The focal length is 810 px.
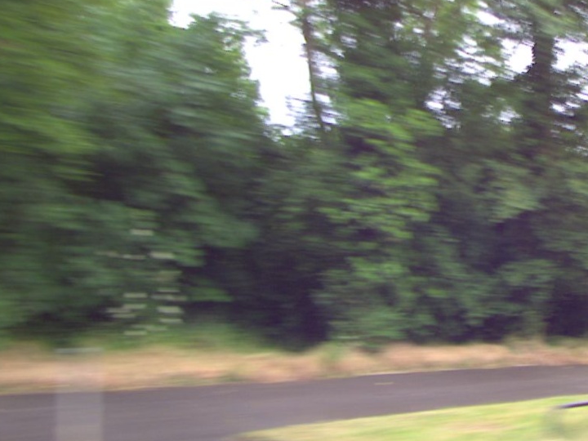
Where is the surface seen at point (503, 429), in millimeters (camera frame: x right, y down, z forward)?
(2160, 2071, 8061)

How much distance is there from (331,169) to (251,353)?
3.34m

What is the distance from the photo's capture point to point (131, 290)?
1443 cm

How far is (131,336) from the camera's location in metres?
14.2

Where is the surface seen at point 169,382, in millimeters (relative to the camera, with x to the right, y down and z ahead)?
(-1680, 2172, 11540)

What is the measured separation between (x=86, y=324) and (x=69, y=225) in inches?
111

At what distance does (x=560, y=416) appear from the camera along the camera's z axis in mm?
8729

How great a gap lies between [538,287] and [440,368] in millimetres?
3604

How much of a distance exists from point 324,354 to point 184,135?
5.94 metres

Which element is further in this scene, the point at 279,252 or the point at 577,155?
the point at 279,252

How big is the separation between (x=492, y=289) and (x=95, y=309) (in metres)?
7.29

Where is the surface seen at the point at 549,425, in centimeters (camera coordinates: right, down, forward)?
(263, 202, 797)

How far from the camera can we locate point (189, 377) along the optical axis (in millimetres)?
11751

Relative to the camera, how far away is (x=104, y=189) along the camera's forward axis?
1587 cm

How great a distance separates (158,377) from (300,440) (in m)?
4.02

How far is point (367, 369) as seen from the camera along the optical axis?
13214mm

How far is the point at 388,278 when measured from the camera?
14137mm

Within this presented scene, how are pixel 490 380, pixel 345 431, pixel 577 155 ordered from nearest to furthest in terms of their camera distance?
pixel 345 431
pixel 490 380
pixel 577 155

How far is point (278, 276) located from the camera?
20.6 m

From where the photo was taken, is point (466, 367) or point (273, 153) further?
point (273, 153)

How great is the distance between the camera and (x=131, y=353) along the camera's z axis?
12.5 m

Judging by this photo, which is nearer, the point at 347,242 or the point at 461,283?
the point at 347,242

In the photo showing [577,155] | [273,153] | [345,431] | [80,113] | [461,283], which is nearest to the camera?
[345,431]
